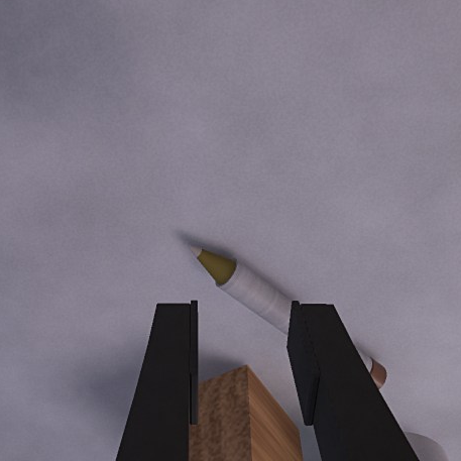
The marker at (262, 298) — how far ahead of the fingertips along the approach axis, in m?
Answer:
0.059 m.
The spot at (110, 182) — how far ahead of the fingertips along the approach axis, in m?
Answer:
0.069 m.
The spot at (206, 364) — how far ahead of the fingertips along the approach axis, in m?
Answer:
0.073 m.
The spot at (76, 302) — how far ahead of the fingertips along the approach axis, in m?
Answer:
0.073 m.
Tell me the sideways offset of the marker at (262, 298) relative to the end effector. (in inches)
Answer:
Right by 0.5 in.
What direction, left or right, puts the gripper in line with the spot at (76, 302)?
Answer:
Left.
